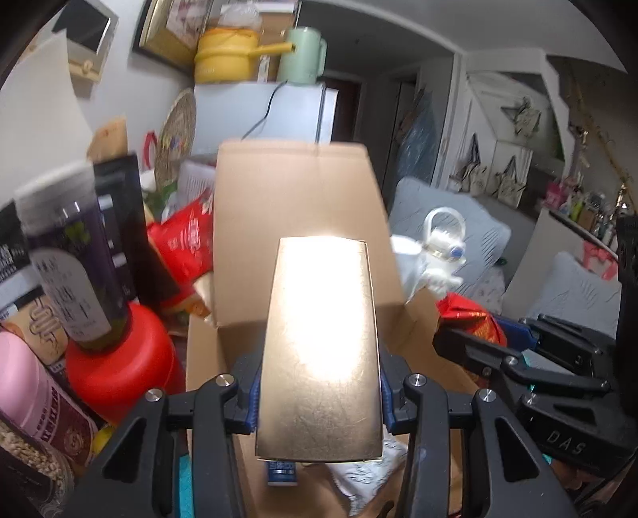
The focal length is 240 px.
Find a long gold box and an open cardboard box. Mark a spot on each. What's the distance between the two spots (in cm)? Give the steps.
Long gold box: pixel (319, 350), depth ≈ 8.8 cm
Open cardboard box: pixel (296, 199), depth ≈ 29.5 cm
Difference across the image ≈ 12.0 cm
Depth difference = 29.5 - 8.8 = 20.7 cm
Total distance = sqrt(difference across the image^2 + depth difference^2) = sqrt(12.0^2 + 20.7^2) = 23.9 cm
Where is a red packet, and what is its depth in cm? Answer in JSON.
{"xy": [473, 318], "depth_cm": 13.1}
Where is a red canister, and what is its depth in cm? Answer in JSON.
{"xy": [120, 358], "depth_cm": 11.5}
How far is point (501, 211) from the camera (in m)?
1.693
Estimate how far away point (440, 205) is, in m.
0.667
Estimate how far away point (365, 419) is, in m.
0.072
